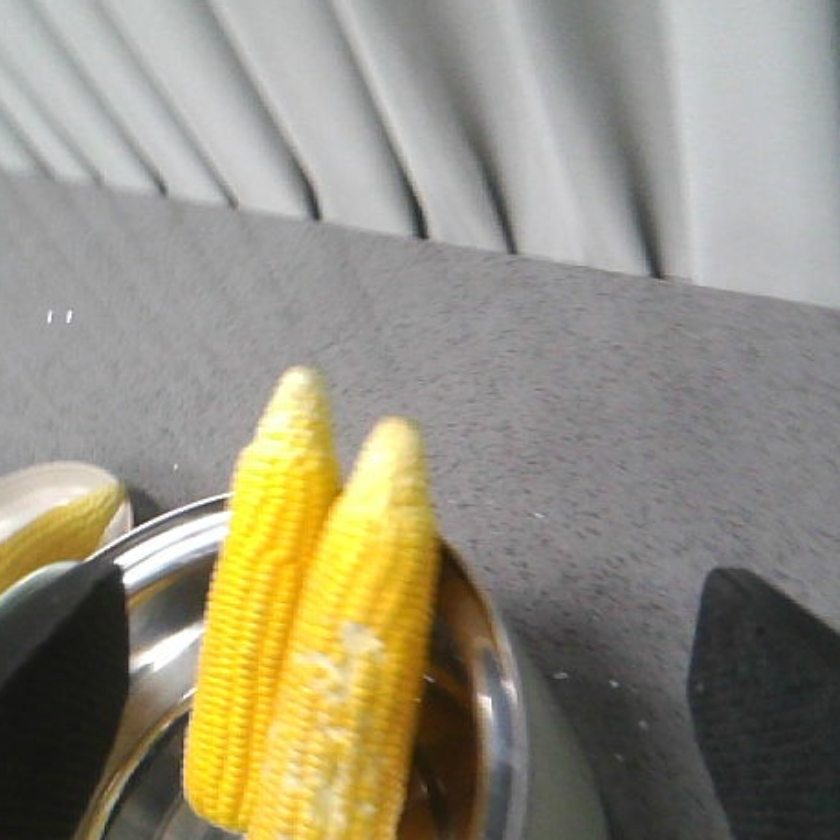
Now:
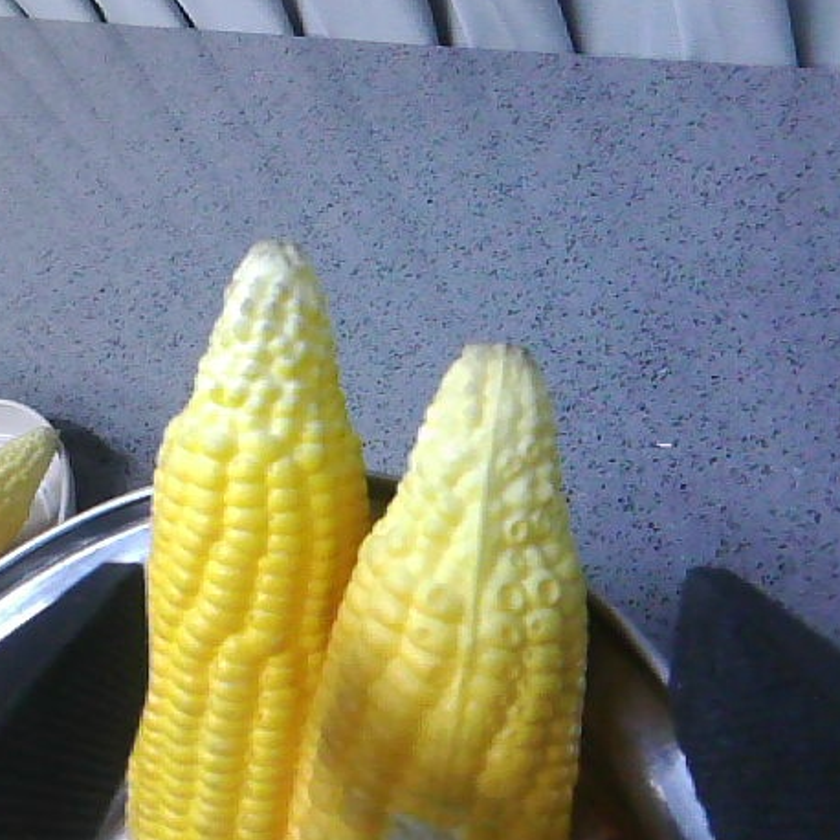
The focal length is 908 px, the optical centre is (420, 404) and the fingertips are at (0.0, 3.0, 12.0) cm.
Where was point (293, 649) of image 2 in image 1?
[297, 562]
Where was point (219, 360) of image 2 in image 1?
[272, 419]
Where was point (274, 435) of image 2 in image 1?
[298, 455]
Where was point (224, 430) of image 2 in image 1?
[273, 450]
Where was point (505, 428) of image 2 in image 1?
[403, 453]
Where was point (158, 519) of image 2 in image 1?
[238, 494]
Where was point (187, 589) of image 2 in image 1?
[250, 527]
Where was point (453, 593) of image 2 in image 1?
[375, 521]
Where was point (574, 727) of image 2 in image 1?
[428, 593]
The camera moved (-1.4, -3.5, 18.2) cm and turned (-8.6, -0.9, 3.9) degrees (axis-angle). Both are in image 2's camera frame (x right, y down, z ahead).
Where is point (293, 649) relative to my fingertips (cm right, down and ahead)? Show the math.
In image 1: (297, 562)
Lens distortion: small
Corrected for the turn = (297, 562) rotated by (8.6, 0.9, -3.9) degrees = (320, 431)
Parallax in y = 431 − 649 = -218 px
Pixels from centre = 431 − 404 = 27 px
Depth = (focal length × move down − pixels from centre × move ahead) ÷ parallax = (908 × (-3.5) − 27 × 18.2) ÷ (-218) = (-3178 − 491.4) ÷ (-218) = -3669.4 ÷ (-218) = 16.8 cm
Right of the camera = (x − centre x) × depth ÷ focal length = (293 − 420) × 16.8 ÷ 908 = -2.3 cm
Down from the camera = (y − centre y) × depth ÷ focal length = (649 − 404) × 16.8 ÷ 908 = 4.5 cm
From the fingertips = (right, down, depth) − fingertips = (-2.3, 4.5, 16.8) − (0.0, 3.0, 12.0) = (-2.3, 1.5, 4.8) cm
Would the fingertips close on that exact spot? no
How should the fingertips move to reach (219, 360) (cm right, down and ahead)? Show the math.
In image 1: (272, 419)
Lens distortion: small
Corrected for the turn = (272, 419) rotated by (8.6, 0.9, -3.9) degrees = (282, 292)
Parallax in y = 292 − 360 = -68 px
Pixels from centre = 292 − 404 = -112 px
Depth = (focal length × move down − pixels from centre × move ahead) ÷ parallax = (908 × (-3.5) − (-112) × 18.2) ÷ (-68) = (-3178 − (-2038.4)) ÷ (-68) = -1139.6 ÷ (-68) = 16.8 cm
Right of the camera = (x − centre x) × depth ÷ focal length = (219 − 420) × 16.8 ÷ 908 = -3.7 cm
Down from the camera = (y − centre y) × depth ÷ focal length = (360 − 404) × 16.8 ÷ 908 = -0.8 cm
From the fingertips = (right, down, depth) − fingertips = (-3.7, -0.8, 16.8) − (0.0, 3.0, 12.0) = (-3.7, -3.8, 4.8) cm
Would the fingertips close on that exact spot? no
